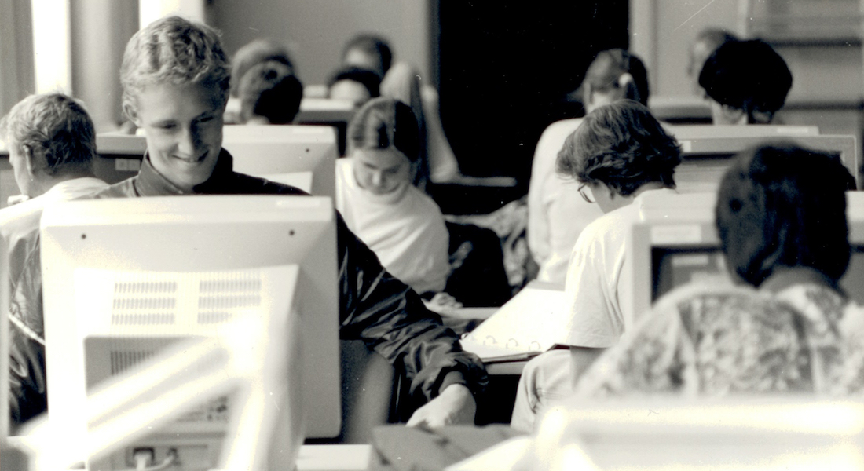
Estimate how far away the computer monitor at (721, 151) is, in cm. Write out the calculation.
Opposite edges: (676, 168), (857, 160)
Physical span ~ 30.2 cm
Apparent span = sqrt((857 - 676)**2 + (168 - 160)**2) = 181 px
Focal length ~ 4220 px
Distance = focal length * physical span / apparent span = 4220 * 30.2 / 181 = 704.1 cm
